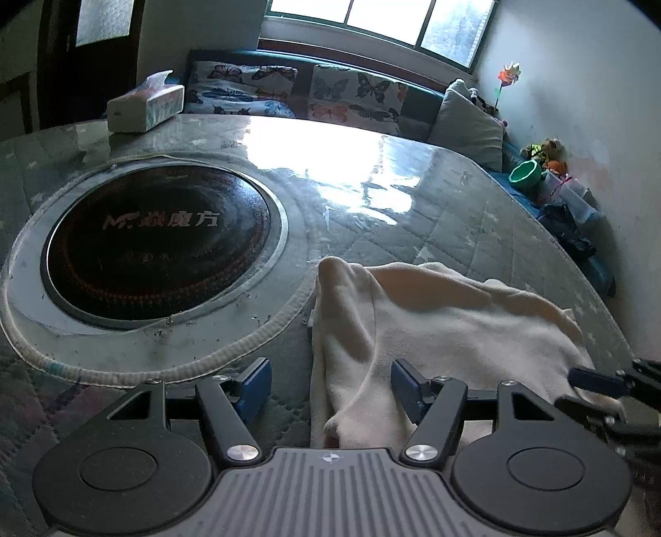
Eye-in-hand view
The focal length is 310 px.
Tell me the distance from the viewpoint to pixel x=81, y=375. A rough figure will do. 13cm
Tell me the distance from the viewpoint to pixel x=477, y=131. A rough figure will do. 173cm
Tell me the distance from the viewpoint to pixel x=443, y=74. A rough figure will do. 212cm
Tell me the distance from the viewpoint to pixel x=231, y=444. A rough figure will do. 6cm
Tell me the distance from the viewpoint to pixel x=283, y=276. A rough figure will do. 22cm
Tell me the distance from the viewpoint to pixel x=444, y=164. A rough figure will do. 52cm
